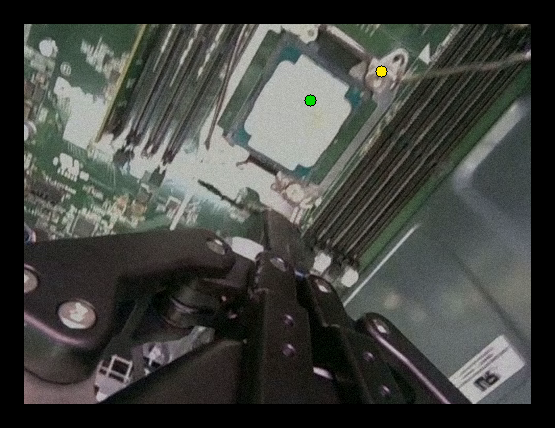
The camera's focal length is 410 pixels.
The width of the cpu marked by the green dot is 0.04 metres.
